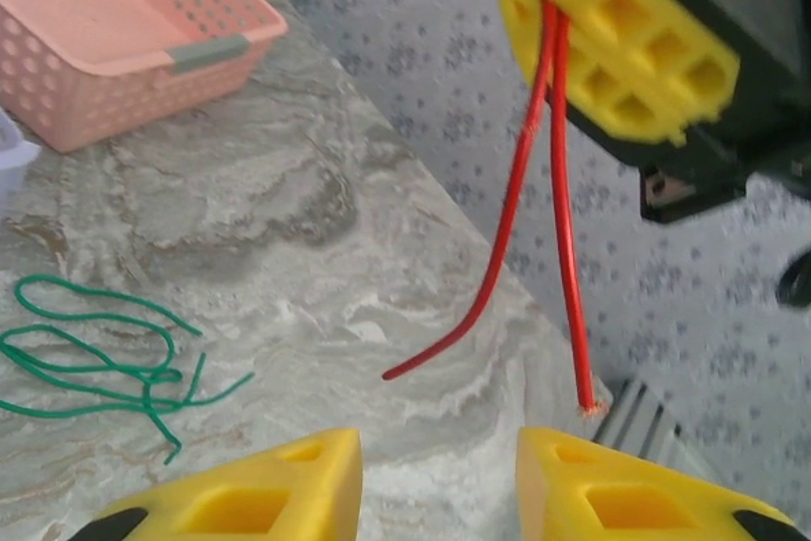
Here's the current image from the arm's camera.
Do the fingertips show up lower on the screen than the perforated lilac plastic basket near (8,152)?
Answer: Yes.
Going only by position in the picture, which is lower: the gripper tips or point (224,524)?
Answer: Point (224,524) is lower in the picture.
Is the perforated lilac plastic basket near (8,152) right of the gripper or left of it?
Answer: Looks like left.
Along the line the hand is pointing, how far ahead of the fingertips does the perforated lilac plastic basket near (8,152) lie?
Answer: Approx. 0.171 m.
